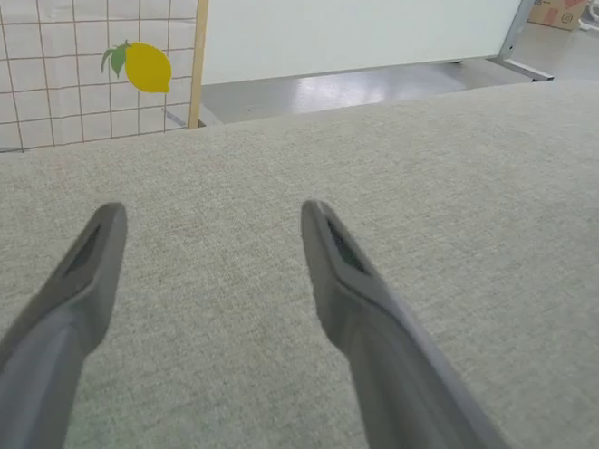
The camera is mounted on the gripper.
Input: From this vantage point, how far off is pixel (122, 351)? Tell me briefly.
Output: I'd estimate 121 mm.
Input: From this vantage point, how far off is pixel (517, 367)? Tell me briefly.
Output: I'd estimate 155 mm.
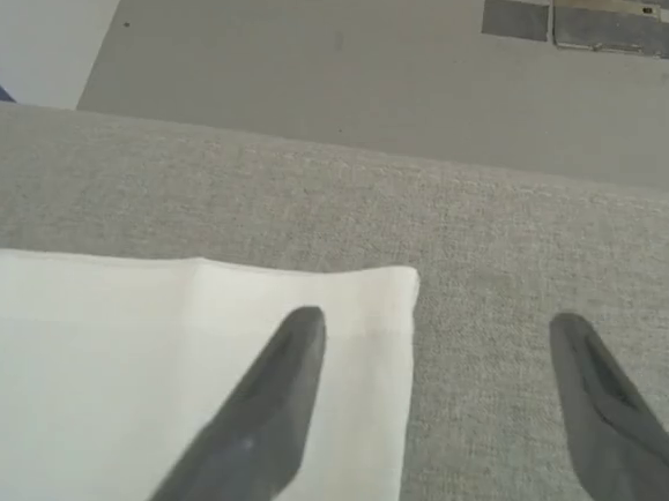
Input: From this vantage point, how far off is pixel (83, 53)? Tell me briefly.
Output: I'd estimate 602 mm.
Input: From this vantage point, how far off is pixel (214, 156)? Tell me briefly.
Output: I'd estimate 180 mm.
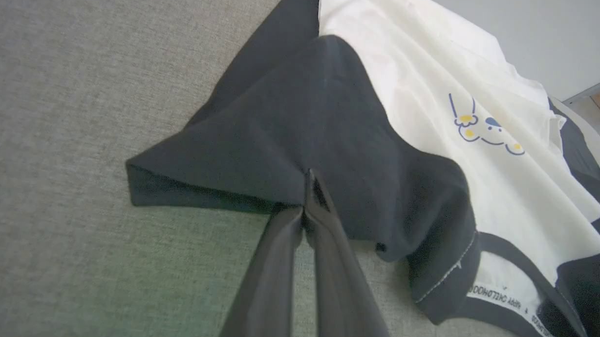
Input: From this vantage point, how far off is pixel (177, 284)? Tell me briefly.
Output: I'd estimate 101 mm.
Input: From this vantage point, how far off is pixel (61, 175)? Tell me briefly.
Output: I'd estimate 97 mm.
